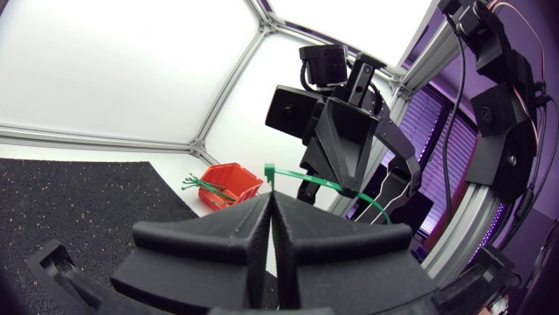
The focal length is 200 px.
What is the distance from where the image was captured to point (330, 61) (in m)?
0.220

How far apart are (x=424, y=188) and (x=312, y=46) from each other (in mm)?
2731

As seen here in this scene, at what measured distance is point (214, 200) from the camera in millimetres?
568

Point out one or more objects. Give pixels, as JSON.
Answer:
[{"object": "tie", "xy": [306, 178]}]

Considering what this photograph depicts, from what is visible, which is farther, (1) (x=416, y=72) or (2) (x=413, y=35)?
(1) (x=416, y=72)

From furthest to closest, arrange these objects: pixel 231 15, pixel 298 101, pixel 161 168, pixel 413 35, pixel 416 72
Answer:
pixel 231 15 > pixel 161 168 > pixel 416 72 > pixel 413 35 > pixel 298 101

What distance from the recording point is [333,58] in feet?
0.717

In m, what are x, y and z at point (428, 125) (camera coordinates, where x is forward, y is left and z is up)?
(2.055, -2.122, 0.229)

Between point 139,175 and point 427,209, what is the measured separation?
7.333 feet

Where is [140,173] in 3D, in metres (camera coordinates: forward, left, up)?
(0.509, 0.403, -0.096)

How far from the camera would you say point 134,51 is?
0.461 m

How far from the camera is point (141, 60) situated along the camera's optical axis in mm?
505

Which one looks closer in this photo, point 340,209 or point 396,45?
point 396,45

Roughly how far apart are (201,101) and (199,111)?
51 mm

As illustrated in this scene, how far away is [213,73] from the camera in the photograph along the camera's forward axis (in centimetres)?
84.1

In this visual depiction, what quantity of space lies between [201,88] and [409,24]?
84.5 cm

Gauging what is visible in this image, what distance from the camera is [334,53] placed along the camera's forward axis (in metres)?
0.216

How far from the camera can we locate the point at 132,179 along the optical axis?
1.506 feet
